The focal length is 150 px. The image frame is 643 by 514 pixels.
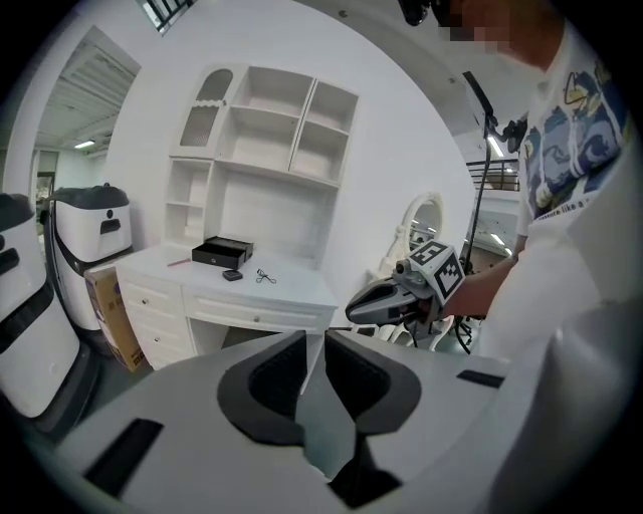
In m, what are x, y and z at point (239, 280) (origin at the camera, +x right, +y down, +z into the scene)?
(-0.323, 0.096, 0.563)

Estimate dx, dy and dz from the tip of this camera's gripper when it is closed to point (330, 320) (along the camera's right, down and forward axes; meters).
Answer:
(0.033, 0.212, 0.485)

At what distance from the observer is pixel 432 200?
1180mm

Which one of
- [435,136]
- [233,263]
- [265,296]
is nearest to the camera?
[265,296]

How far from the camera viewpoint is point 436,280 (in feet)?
0.534

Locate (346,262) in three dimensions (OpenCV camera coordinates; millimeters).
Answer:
(209, 47, 1197)

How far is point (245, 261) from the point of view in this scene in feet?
2.465

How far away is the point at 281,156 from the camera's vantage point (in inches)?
34.48

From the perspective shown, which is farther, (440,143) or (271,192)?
(440,143)

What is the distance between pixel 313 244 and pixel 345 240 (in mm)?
242

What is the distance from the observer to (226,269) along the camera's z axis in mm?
611

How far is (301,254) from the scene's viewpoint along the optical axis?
109.4 centimetres

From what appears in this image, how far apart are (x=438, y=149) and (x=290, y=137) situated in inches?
56.22

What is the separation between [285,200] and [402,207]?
37.86 inches

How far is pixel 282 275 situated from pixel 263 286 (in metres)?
0.152

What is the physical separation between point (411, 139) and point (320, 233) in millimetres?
1187

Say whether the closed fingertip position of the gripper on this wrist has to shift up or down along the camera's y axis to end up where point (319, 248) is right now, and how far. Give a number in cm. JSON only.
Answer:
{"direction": "up", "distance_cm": 10.6}

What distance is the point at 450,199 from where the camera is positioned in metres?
1.277

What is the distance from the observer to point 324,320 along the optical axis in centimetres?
58.8

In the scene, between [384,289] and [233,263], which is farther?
[233,263]

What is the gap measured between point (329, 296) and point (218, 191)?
0.862 meters

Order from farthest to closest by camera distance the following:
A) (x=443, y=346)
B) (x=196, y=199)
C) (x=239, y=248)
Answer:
(x=443, y=346), (x=196, y=199), (x=239, y=248)

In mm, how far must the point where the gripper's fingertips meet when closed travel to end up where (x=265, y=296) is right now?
459

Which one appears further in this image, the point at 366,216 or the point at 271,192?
the point at 366,216

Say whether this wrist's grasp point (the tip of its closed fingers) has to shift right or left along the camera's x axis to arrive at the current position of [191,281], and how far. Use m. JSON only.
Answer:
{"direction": "left", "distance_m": 0.472}

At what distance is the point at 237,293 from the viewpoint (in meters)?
0.478

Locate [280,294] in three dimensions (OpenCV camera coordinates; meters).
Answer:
(-0.148, 0.144, 0.551)
